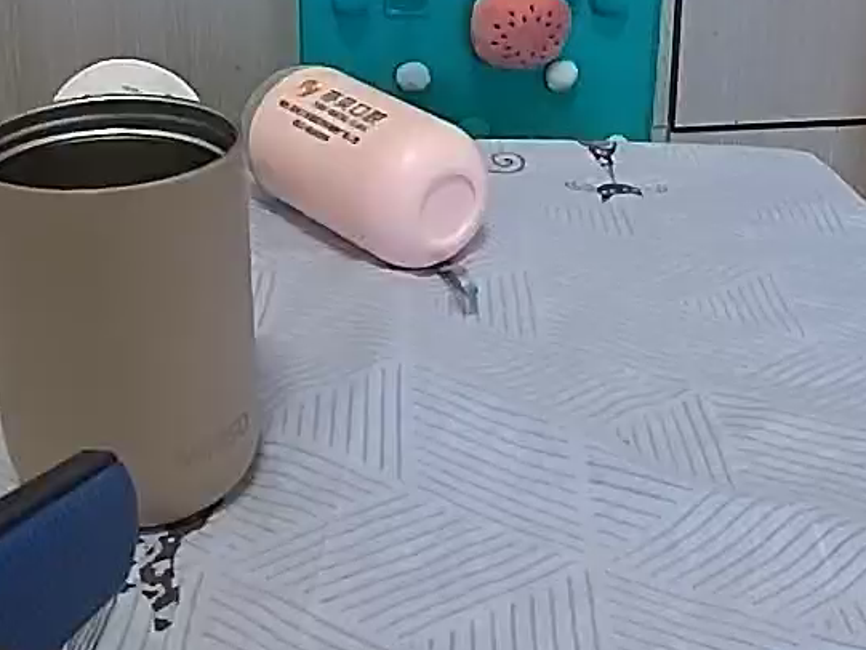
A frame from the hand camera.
is the pink cup less than 0.03 m across
Write 1 for yes and 0 for no. Answer: 0
The pink cup is fixed in place. Closer to the camera or farther from it: which way does the teal felt bag at x=485, y=29 have to go to reach it? Answer: closer
Which vertical direction in the frame gets the pink cup over to the teal felt bag at x=485, y=29? Answer: up
